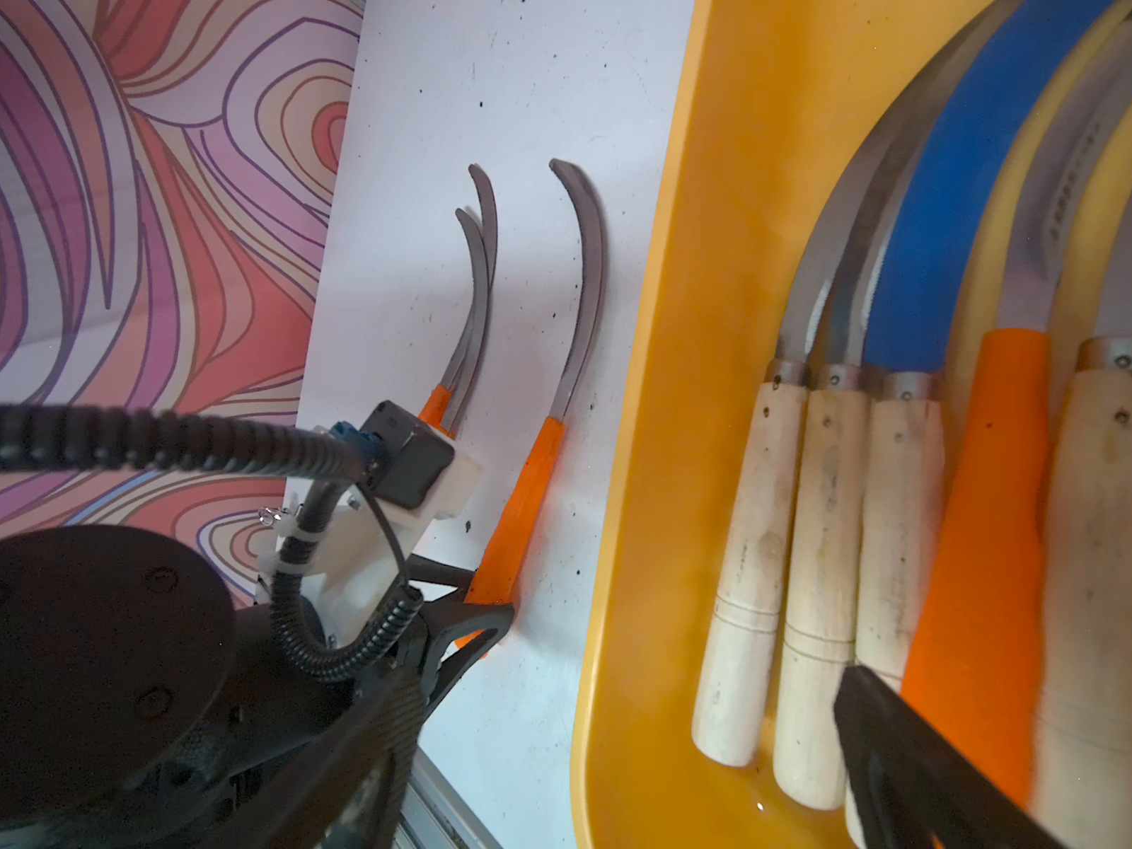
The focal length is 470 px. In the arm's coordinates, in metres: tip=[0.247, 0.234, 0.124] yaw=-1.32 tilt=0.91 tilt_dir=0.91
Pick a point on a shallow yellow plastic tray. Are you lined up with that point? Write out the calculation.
Shallow yellow plastic tray: at (794, 68)
Going straight down, the gripper lands at: (797, 628)
Offset right in the image ≈ 0.014 m
Offset up in the image ≈ 0.200 m
Image right, in the arm's axes = (cos(yaw), sin(yaw)) = (cos(-1.32), sin(-1.32)) = (0.248, -0.969)
Image up, in the arm's axes = (-sin(yaw), cos(yaw)) = (0.969, 0.248)
Move = offset right × image right + offset up × image up = 0.014 × (0.248, -0.969) + 0.200 × (0.969, 0.248) = (0.197, 0.036) m
New position = tip + move = (0.247, 0.234) + (0.197, 0.036) = (0.444, 0.270) m
Length of the move = √(0.197² + 0.036²) = 0.200 m
Lined up (within 0.02 m)? 0.200 ≥ 0.02, so no
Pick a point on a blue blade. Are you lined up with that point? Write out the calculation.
Blue blade: at (1011, 72)
Going straight down, the gripper lands at: (797, 628)
Offset right in the image ≈ 0.079 m
Offset up in the image ≈ 0.168 m
Image right, in the arm's axes = (cos(yaw), sin(yaw)) = (cos(-1.32), sin(-1.32)) = (0.248, -0.969)
Image up, in the arm's axes = (-sin(yaw), cos(yaw)) = (0.969, 0.248)
Move = offset right × image right + offset up × image up = 0.079 × (0.248, -0.969) + 0.168 × (0.969, 0.248) = (0.182, -0.035) m
New position = tip + move = (0.247, 0.234) + (0.182, -0.035) = (0.429, 0.199) m
Length of the move = √(0.182² + (-0.035)²) = 0.185 m
Lined up (within 0.02 m)? 0.185 ≥ 0.02, so no
